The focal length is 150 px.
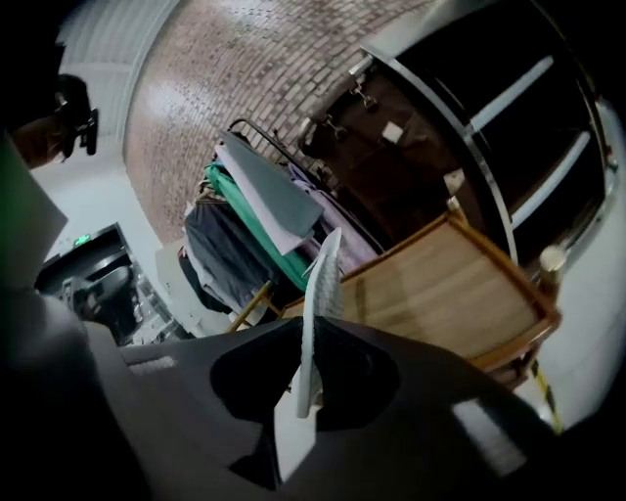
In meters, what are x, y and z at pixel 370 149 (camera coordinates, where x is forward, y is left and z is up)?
(0.298, -0.133, 0.231)

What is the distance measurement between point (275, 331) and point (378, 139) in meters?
0.388

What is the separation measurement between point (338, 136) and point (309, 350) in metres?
0.417

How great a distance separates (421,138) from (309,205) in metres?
0.321

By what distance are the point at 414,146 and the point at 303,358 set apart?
1.323ft

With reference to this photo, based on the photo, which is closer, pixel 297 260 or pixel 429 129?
pixel 429 129

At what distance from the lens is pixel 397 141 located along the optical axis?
25.5cm

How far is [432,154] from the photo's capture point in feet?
0.777

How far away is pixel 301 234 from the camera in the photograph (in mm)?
425

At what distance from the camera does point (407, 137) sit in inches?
9.49

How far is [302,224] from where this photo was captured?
42.1 centimetres

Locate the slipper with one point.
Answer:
(319, 293)

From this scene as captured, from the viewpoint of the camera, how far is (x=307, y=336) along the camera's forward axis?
3.82 inches

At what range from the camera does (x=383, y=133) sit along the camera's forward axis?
0.259 meters

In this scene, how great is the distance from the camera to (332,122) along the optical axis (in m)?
0.295

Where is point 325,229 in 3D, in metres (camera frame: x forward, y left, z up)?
(0.473, -0.037, 0.058)
